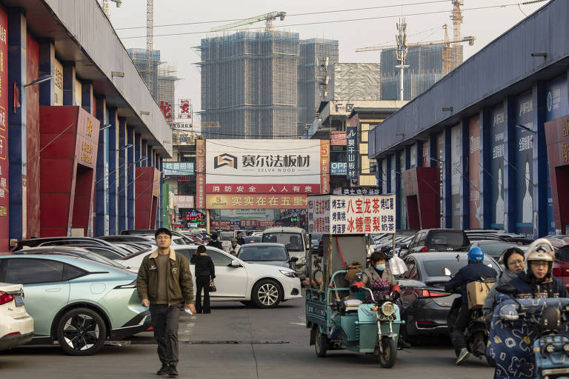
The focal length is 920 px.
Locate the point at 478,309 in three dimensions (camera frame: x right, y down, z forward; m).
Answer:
(2.46, 1.52, 11.62)

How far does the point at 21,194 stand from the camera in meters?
29.7

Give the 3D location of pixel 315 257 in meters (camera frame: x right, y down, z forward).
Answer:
(0.53, 1.13, 15.29)

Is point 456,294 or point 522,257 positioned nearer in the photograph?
point 522,257

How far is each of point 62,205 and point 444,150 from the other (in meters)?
34.1

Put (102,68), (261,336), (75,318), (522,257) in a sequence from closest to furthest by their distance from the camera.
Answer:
1. (522,257)
2. (75,318)
3. (261,336)
4. (102,68)

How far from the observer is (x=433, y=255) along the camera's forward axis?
15633 millimetres

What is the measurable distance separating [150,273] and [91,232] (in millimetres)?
32362

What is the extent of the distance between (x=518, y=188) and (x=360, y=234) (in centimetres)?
3434

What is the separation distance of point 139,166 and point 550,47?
132 feet

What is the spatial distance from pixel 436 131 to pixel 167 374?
55141 millimetres

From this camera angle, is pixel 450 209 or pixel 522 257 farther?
pixel 450 209

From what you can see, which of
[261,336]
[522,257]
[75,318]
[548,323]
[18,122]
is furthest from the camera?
[18,122]

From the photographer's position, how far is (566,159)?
35906mm

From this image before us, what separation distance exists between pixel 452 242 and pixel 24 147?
14.6m

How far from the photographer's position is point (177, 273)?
37.0ft

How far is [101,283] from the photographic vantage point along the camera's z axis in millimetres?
13258

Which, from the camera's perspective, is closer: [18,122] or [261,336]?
[261,336]

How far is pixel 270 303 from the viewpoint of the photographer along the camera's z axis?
22188mm

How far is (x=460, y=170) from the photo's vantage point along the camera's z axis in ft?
188

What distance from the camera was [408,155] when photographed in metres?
76.8

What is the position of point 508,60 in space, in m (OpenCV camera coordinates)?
(10.80, -6.23, 44.19)

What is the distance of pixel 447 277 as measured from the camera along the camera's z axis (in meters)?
14.6
